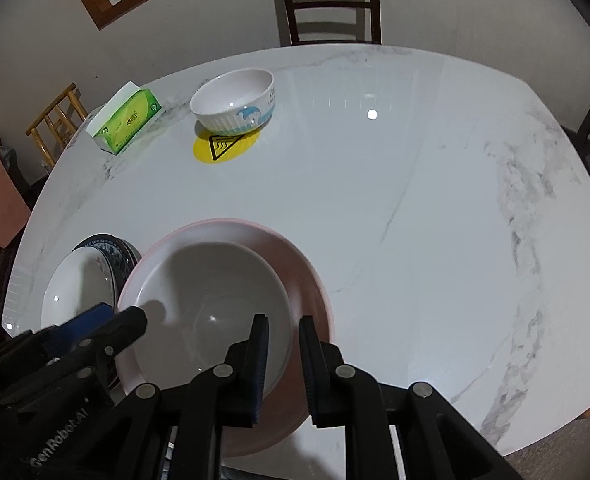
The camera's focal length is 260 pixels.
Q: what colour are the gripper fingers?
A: black
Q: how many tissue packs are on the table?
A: just one
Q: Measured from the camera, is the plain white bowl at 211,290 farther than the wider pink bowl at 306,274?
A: Yes
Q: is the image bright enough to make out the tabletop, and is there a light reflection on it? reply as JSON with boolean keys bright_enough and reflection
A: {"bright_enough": true, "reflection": true}
